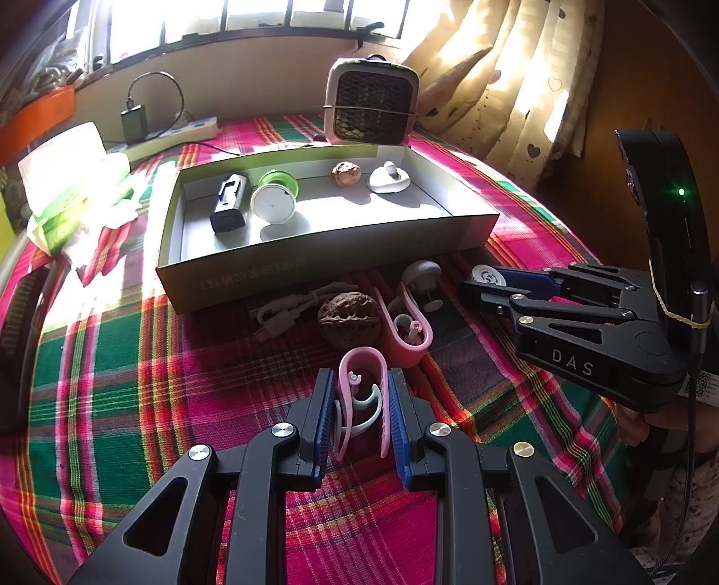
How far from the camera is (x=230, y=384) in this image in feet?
0.392

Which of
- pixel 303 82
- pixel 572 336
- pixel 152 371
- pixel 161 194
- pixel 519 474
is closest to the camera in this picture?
pixel 519 474

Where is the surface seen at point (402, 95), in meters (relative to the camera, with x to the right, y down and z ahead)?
(0.054, -0.263, 0.269)

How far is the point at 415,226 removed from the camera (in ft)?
0.540

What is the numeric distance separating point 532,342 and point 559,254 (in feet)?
0.727

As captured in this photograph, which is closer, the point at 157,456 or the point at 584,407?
the point at 157,456

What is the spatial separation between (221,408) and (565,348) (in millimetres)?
151

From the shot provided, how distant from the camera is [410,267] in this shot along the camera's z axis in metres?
0.160

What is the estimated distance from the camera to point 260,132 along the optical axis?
371 mm

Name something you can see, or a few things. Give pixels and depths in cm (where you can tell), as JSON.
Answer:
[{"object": "dark walnut", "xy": [348, 324], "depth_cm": 12.4}, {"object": "jar", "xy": [489, 276], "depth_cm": 17.1}, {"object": "pink clip", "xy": [362, 356], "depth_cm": 12.1}, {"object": "white cable", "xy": [279, 326]}, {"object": "white holder", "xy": [389, 180], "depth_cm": 24.1}]

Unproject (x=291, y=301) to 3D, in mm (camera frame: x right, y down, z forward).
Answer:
(-35, -3, 141)

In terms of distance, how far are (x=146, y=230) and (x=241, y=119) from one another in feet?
1.389

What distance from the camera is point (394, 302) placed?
149 mm

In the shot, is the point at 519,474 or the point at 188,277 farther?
the point at 188,277

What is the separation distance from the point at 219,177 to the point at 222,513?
0.252m

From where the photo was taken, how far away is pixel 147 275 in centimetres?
15.3

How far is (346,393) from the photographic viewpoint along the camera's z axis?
10.6 cm

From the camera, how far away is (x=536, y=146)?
64.4 centimetres
